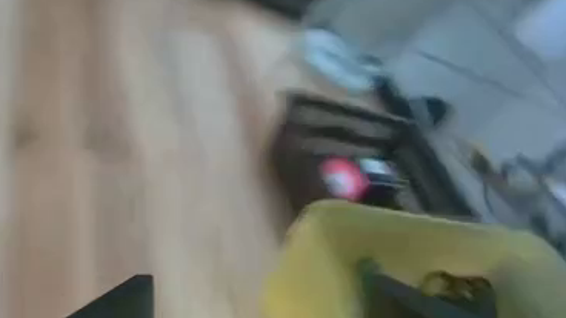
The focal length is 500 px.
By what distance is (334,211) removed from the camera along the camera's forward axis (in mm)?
287

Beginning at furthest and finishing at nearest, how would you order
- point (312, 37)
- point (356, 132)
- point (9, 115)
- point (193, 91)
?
point (312, 37) → point (356, 132) → point (193, 91) → point (9, 115)

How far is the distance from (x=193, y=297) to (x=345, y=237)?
0.330 ft

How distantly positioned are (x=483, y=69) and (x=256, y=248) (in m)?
4.309

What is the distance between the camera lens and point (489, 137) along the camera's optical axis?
138.14 inches

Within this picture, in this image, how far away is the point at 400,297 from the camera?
0.094 m

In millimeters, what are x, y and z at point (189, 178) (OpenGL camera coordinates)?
(-63, -14, -334)

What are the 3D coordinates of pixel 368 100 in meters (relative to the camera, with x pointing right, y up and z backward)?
(0.093, 0.064, -0.591)

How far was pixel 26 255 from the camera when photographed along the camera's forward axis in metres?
0.228

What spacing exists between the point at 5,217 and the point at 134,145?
106 mm

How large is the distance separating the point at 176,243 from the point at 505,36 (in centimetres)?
560.1

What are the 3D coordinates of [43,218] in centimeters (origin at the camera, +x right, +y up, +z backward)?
(-12.5, -3.1, -24.7)

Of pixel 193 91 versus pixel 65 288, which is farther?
pixel 193 91

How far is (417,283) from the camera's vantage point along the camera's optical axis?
0.397 metres

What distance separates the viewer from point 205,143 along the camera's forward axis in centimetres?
37.0

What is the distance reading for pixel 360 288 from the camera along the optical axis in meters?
0.339

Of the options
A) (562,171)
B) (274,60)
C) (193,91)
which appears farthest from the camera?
(562,171)

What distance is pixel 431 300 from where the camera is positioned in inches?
3.69

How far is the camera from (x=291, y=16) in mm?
634

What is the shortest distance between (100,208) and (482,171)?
10.194 ft

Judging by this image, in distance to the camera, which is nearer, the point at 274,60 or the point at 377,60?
the point at 274,60

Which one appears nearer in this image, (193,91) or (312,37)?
(193,91)

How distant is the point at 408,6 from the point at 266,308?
345 millimetres
